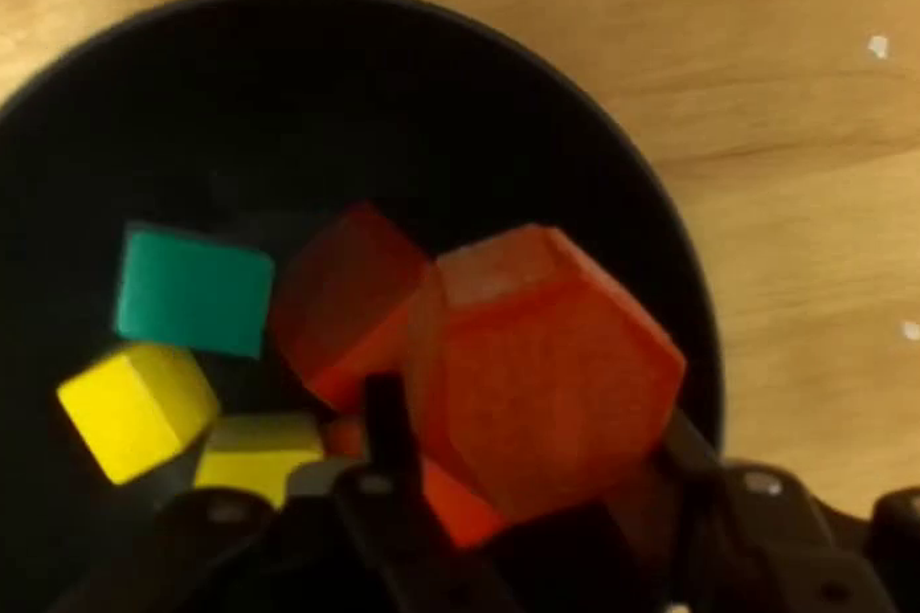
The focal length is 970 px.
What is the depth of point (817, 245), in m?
0.263
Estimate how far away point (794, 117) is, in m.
0.257
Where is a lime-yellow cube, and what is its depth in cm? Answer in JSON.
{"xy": [140, 404], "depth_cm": 23.8}
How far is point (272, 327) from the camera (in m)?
0.241
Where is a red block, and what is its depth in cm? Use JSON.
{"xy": [352, 274], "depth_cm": 23.0}
